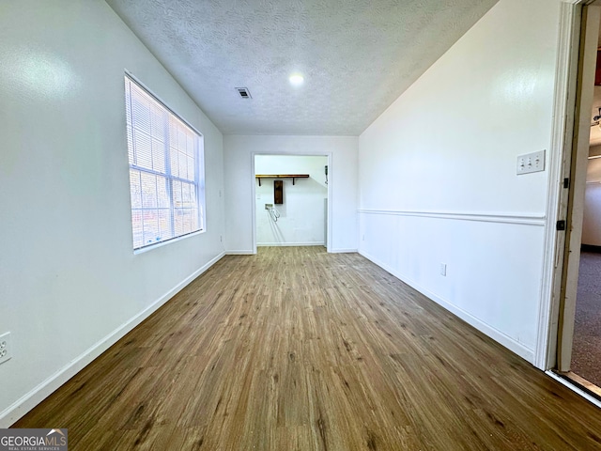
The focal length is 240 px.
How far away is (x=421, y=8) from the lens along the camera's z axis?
1714 mm

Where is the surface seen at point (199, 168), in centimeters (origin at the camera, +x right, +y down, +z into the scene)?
(-155, -87, 366)

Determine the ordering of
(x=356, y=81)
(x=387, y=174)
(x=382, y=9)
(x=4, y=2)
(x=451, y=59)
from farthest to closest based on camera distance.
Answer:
(x=387, y=174) → (x=356, y=81) → (x=451, y=59) → (x=382, y=9) → (x=4, y=2)

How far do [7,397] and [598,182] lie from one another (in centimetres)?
874

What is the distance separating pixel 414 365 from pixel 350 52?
2.55 meters

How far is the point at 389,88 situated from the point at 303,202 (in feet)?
12.4

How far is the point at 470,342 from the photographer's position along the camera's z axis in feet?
5.49

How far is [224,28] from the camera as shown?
6.19 ft

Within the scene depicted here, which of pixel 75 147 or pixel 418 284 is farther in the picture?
pixel 418 284

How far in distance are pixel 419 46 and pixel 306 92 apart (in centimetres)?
130

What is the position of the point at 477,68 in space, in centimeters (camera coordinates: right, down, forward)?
(137, -122, 185)

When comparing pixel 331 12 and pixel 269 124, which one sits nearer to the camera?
pixel 331 12

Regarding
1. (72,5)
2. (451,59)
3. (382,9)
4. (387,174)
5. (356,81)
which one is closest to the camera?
(72,5)

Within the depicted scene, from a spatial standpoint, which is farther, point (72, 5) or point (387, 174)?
point (387, 174)

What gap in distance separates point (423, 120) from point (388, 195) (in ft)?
3.86

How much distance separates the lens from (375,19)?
1.81m

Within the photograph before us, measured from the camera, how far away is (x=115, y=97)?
173 cm

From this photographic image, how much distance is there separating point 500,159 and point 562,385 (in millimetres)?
1372

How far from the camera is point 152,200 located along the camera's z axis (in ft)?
7.66

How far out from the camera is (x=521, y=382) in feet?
4.20

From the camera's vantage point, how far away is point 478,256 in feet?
6.13

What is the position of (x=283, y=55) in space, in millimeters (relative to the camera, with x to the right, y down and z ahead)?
(-163, -1586, 2232)

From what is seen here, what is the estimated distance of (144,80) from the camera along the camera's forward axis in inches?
82.7
